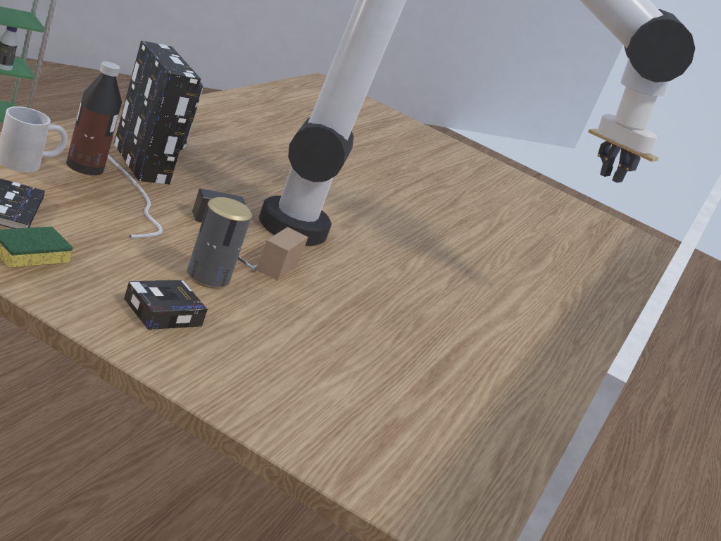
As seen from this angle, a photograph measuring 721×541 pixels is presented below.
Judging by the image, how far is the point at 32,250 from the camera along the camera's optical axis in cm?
136.5

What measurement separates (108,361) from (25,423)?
1.284 meters

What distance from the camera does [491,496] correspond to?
127.7 cm

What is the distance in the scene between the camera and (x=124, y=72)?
487.9 centimetres

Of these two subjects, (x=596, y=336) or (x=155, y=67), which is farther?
(x=596, y=336)

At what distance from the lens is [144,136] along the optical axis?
5.680 ft

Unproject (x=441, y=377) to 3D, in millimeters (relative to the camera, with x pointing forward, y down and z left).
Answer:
(1505, 159, -120)

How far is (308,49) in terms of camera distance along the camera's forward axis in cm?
531.4

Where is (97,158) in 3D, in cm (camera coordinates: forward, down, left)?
(168.8, -18.6, 43.6)

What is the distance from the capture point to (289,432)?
49.13 inches

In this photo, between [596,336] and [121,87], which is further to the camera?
[121,87]

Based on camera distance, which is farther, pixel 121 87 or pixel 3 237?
pixel 121 87

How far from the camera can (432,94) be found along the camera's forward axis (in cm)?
588.5

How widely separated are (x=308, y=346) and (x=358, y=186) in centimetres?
71.7

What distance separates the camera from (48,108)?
4.171 metres

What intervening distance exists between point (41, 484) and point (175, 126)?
974 millimetres

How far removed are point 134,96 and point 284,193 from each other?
1.044 ft
